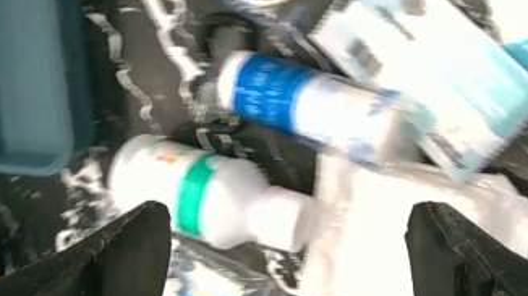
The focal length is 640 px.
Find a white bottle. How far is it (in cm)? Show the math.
Pixel: (219, 199)
Opposite edges: (109, 171), (311, 225)
Size in the image = √((311 - 109)² + (225 - 171)²) = 209 px
True size ≈ 10.5 cm
Depth = focal length × true size / size in the image = 640 × 10.5 / 209 = 32.2 cm
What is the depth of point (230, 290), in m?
0.356
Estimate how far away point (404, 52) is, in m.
0.285
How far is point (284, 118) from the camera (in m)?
0.285
